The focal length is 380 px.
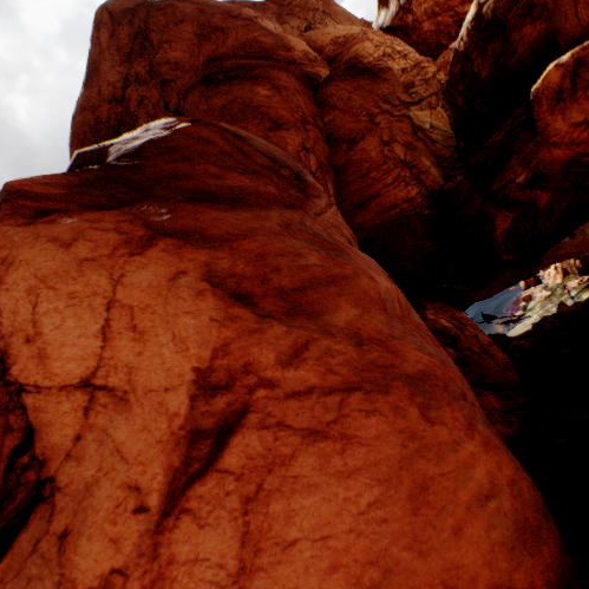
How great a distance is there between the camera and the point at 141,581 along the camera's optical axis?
5.39 meters

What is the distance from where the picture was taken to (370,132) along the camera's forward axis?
2027 cm

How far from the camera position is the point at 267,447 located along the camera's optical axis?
6398 millimetres

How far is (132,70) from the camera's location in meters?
24.2

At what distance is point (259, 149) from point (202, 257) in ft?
21.0

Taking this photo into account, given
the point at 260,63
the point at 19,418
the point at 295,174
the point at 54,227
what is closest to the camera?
the point at 19,418

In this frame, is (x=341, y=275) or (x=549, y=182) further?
(x=549, y=182)

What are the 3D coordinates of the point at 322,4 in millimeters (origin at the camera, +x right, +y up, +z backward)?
(2486, 24341, -31771)

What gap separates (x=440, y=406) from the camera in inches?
288

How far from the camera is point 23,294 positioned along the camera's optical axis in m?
7.47

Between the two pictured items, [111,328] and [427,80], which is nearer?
[111,328]

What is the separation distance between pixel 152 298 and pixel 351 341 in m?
4.05

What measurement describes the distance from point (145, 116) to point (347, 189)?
1251 centimetres

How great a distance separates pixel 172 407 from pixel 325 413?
267 centimetres

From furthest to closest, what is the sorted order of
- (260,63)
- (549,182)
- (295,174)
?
1. (260,63)
2. (549,182)
3. (295,174)

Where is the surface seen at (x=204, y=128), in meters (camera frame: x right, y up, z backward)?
(-2.70, 5.10, -11.88)

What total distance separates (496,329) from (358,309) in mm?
50319

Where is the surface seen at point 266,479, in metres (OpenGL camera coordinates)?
(-0.43, -2.99, -6.12)

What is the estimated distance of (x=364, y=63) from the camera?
22.2 metres

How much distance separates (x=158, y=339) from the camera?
715cm

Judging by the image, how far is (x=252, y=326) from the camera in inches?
291

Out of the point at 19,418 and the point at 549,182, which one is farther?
the point at 549,182

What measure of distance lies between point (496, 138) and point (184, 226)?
16621 mm
